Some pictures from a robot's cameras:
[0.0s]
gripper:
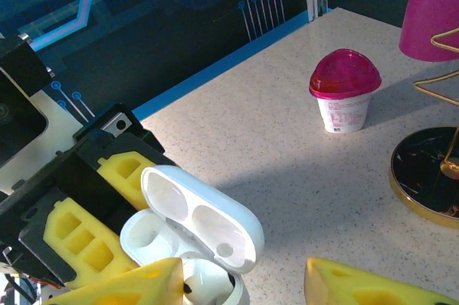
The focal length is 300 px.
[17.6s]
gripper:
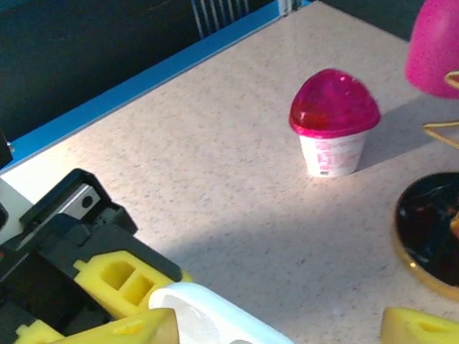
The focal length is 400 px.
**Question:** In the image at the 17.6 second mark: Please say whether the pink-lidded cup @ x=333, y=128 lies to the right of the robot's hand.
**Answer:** yes

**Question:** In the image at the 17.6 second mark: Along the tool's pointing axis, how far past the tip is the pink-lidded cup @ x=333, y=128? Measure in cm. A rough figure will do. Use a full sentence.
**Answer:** Measured along the approach axis, the fingertips are short of the pink-lidded cup @ x=333, y=128 by 33 cm.

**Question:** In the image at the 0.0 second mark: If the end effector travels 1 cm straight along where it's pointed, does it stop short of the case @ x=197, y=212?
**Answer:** yes

